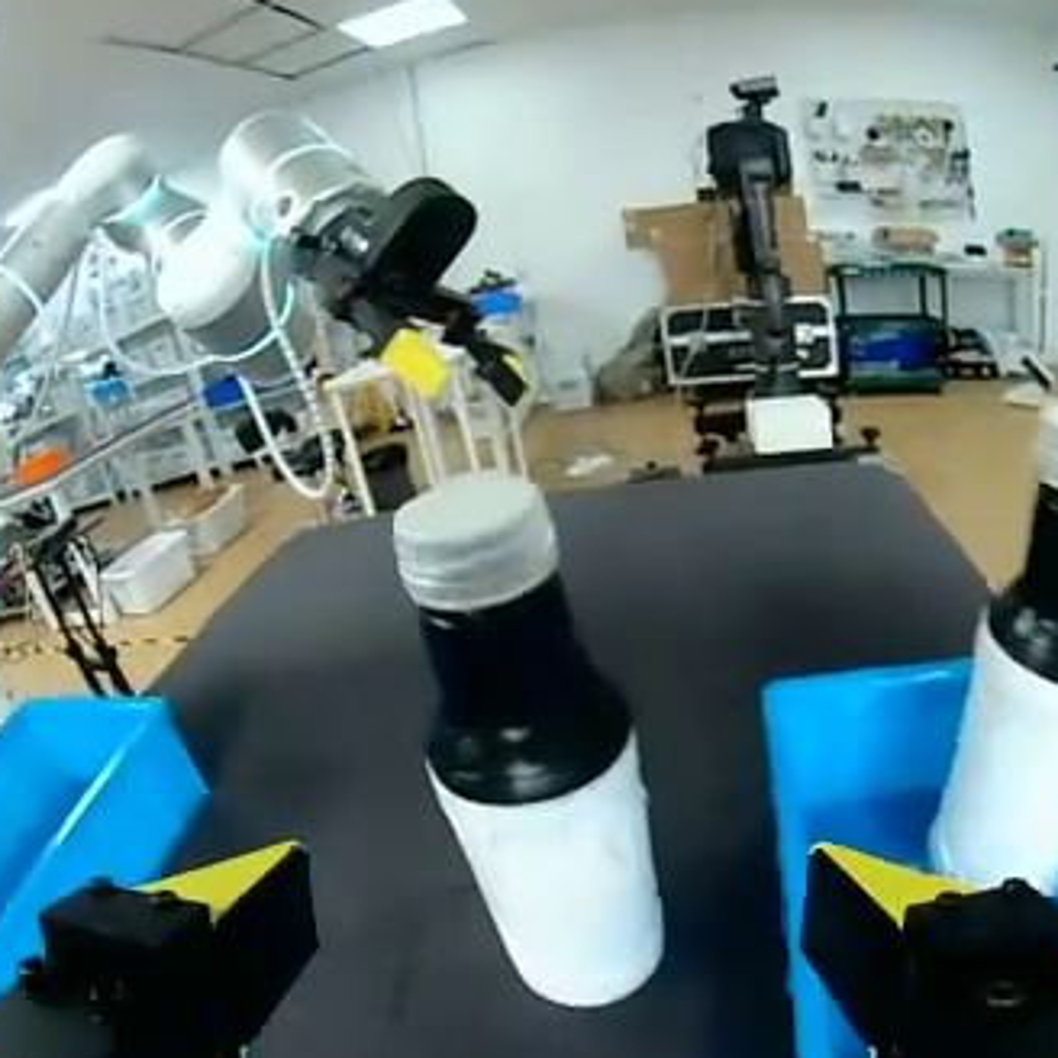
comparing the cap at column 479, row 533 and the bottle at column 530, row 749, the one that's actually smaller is the cap.
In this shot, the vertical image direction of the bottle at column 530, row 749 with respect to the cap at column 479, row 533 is down.
